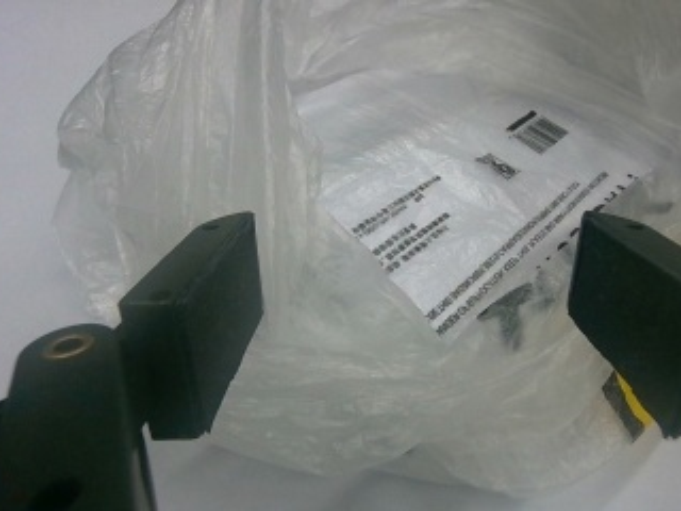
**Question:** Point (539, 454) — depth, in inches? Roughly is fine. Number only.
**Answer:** 5

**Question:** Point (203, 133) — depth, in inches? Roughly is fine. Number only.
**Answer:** 5

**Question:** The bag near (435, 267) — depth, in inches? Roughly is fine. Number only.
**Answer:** 8

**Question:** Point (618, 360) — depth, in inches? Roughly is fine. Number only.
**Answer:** 3

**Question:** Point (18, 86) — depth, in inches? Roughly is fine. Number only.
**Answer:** 10

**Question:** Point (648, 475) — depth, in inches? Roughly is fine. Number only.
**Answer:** 6

